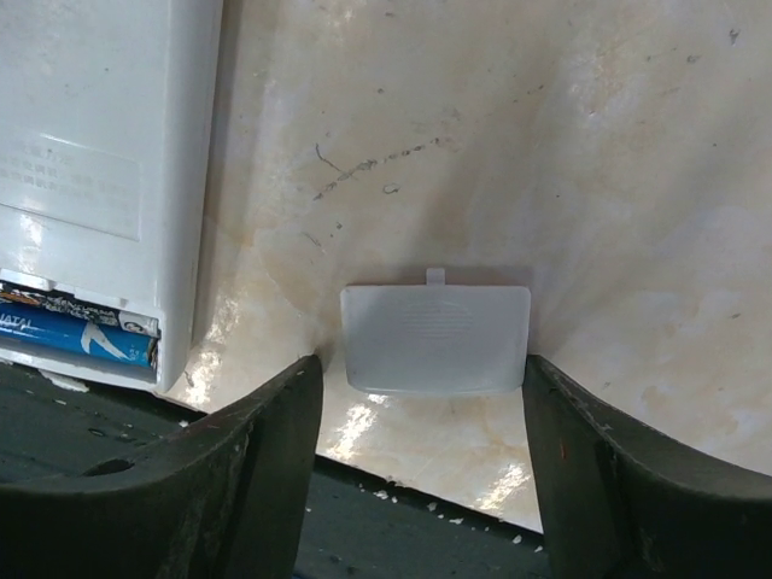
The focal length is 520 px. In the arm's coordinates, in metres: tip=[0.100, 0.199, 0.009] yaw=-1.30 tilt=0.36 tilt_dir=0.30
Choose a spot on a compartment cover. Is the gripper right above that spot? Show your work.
Compartment cover: pixel (436, 339)
Where the gripper would land: (421, 365)
Error right in the picture ≈ 0.004 m
Error up in the picture ≈ 0.011 m
Picture right, in the arm's axes = (cos(yaw), sin(yaw)) = (cos(-1.30), sin(-1.30)) = (0.267, -0.964)
Picture up, in the arm's axes = (-sin(yaw), cos(yaw)) = (0.964, 0.267)
Move = error right * picture right + error up * picture up = 0.004 * (0.267, -0.964) + 0.011 * (0.964, 0.267) = (0.012, -0.001) m
Target = tip + move = (0.100, 0.199) + (0.012, -0.001) = (0.112, 0.198) m
Length of the move = sqrt(0.012^2 + (-0.001)^2) = 0.012 m
Lined up (within 0.02 m)? 0.012 < 0.02, so yes
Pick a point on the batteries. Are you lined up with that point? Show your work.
Batteries: pixel (62, 332)
Where the gripper would land: (421, 365)
Error right in the picture ≈ -0.090 m
Error up in the picture ≈ 0.018 m
Picture right, in the arm's axes = (cos(yaw), sin(yaw)) = (cos(-1.30), sin(-1.30)) = (0.267, -0.964)
Picture up, in the arm's axes = (-sin(yaw), cos(yaw)) = (0.964, 0.267)
Move = error right * picture right + error up * picture up = -0.090 * (0.267, -0.964) + 0.018 * (0.964, 0.267) = (-0.007, 0.092) m
Target = tip + move = (0.100, 0.199) + (-0.007, 0.092) = (0.093, 0.291) m
Length of the move = sqrt((-0.007)^2 + 0.092^2) = 0.092 m
Lined up (within 0.02 m)? 0.092 >= 0.02, so no
